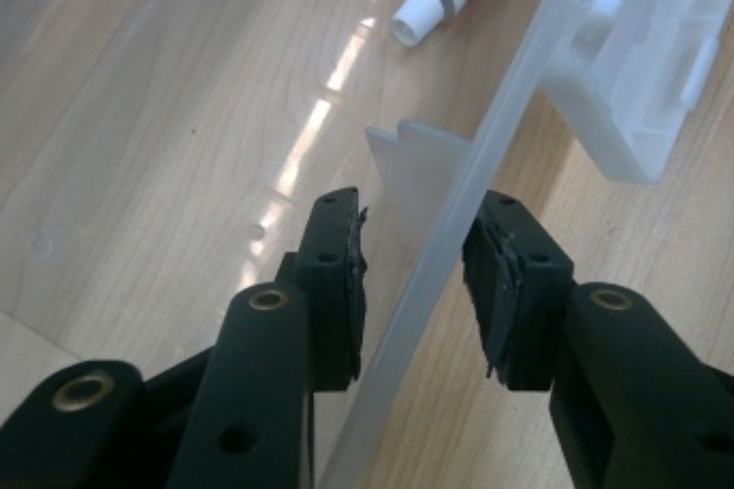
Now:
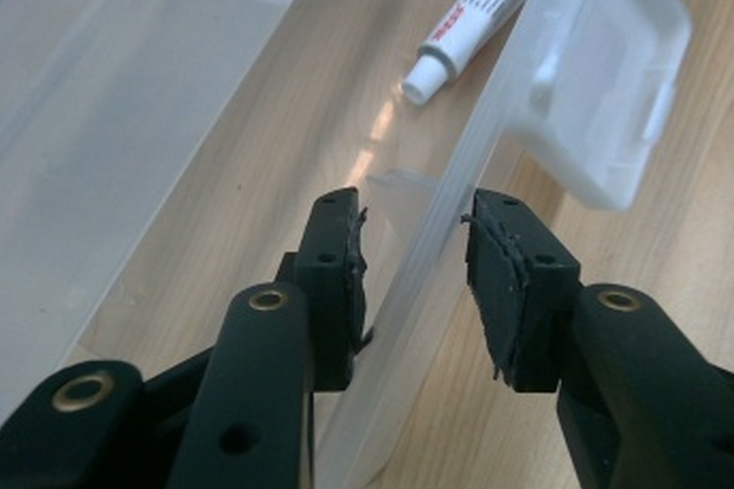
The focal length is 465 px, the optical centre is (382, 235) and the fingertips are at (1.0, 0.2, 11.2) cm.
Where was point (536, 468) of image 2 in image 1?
[522, 454]
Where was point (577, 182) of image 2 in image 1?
[608, 148]
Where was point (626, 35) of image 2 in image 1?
out of view
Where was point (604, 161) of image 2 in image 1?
[631, 124]
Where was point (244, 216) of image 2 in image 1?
[199, 165]
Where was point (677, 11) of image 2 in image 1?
out of view
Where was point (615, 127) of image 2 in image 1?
[645, 85]
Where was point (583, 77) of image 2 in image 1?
[628, 19]
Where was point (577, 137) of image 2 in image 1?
[609, 94]
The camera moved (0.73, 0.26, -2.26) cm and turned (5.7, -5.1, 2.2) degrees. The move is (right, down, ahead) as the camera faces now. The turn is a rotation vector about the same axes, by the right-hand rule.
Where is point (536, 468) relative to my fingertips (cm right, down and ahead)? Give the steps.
In image 1: (522, 454)
Lens distortion: small
With the camera's turn undone = (522, 454) rotated by (-5.7, 5.1, -2.2) degrees = (588, 515)
Shift in x = 588 - 536 = 52 px
Pixels from centre = 588 - 382 = 206 px
Depth = (focal length * move right - pixels from centre * move ahead) / shift = (465 * 0.73 - 206 * (-2.26)) / 52 = (339.45 - (-465.56)) / 52 = 805.01 / 52 = 15.5 cm
Right of the camera = (x - centre x) * depth / focal length = (536 - 382) * 15.5 / 465 = 5.1 cm
Down from the camera = (y - centre y) * depth / focal length = (468 - 235) * 15.5 / 465 = 7.8 cm
From the fingertips = (right, down, depth) - fingertips = (5.1, 7.8, 15.5) - (1.0, 0.2, 11.2) = (4.1, 7.6, 4.3) cm
Would the fingertips close on that exact spot? no
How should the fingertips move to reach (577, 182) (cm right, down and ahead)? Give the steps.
In image 1: (608, 148)
Lens distortion: small
With the camera's turn undone = (608, 148) rotated by (-5.7, 5.1, -2.2) degrees = (655, 182)
Shift in x = 655 - 577 = 78 px
Pixels from centre = 655 - 382 = 273 px
Depth = (focal length * move right - pixels from centre * move ahead) / shift = (465 * 0.73 - 273 * (-2.26)) / 78 = (339.45 - (-616.98)) / 78 = 956.43 / 78 = 12.3 cm
Right of the camera = (x - centre x) * depth / focal length = (577 - 382) * 12.3 / 465 = 5.2 cm
Down from the camera = (y - centre y) * depth / focal length = (182 - 235) * 12.3 / 465 = -1.4 cm
From the fingertips = (right, down, depth) - fingertips = (5.2, -1.4, 12.3) - (1.0, 0.2, 11.2) = (4.2, -1.6, 1.1) cm
Would the fingertips close on that exact spot? no
